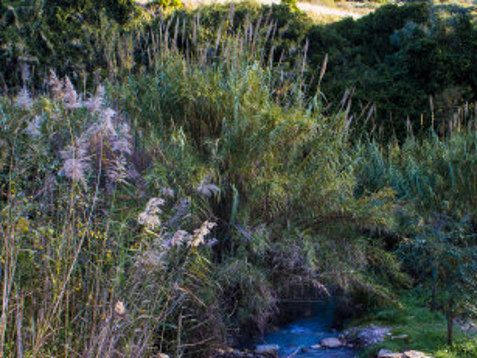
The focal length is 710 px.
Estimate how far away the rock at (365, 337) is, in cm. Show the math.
Edge pixels: (344, 337), (391, 331)
Physical size ≈ 39.2 cm
Size in pixels = √((391 - 344)² + (337 - 331)²) = 47 px
Distance = focal length · physical size / size in pixels = 710 · 39.2 / 47 = 592.2 cm
